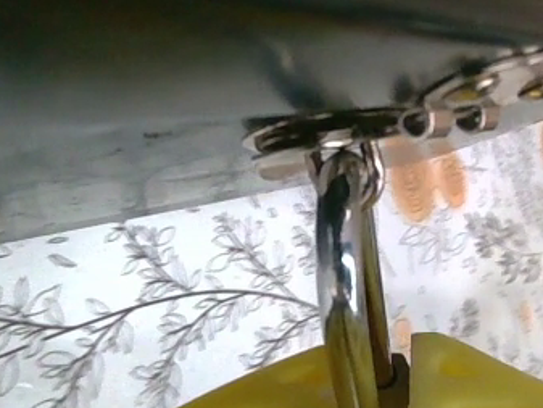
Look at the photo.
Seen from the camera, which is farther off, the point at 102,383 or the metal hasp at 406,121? the point at 102,383
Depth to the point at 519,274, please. 34.6 cm
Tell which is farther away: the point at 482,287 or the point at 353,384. the point at 482,287
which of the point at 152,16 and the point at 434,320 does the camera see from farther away the point at 434,320
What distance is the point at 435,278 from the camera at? 27.0 cm
